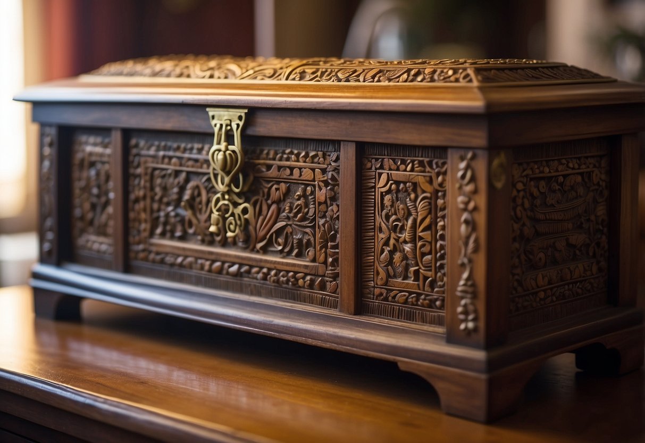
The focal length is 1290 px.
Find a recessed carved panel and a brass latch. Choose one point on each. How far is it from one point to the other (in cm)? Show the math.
Recessed carved panel: pixel (270, 224), depth ≈ 90.4 cm
Brass latch: pixel (228, 173), depth ≈ 91.9 cm
Gap in the image plane ≈ 4.7 cm
Depth gap = 91.9 - 90.4 = 1.5 cm
Total distance = sqrt(gap in the image plane^2 + depth gap^2) = sqrt(4.7^2 + 1.5^2) = 4.9 cm
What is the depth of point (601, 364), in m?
0.906
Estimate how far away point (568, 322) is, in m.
0.851
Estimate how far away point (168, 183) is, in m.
0.971
